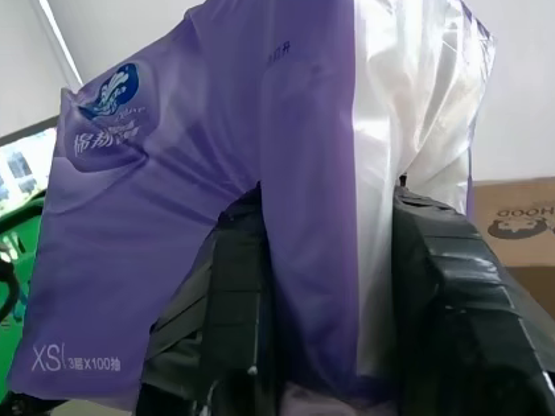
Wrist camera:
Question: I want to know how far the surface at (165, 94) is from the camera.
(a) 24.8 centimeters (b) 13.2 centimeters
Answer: b

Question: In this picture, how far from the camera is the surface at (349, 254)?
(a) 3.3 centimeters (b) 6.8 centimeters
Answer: b

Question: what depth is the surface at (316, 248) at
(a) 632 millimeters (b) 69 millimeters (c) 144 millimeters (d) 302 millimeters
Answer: b

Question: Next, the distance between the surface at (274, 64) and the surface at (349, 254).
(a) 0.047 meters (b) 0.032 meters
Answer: b

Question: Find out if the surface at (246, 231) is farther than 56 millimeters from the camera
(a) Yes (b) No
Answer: a

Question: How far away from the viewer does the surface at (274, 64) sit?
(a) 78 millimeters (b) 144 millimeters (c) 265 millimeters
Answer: a

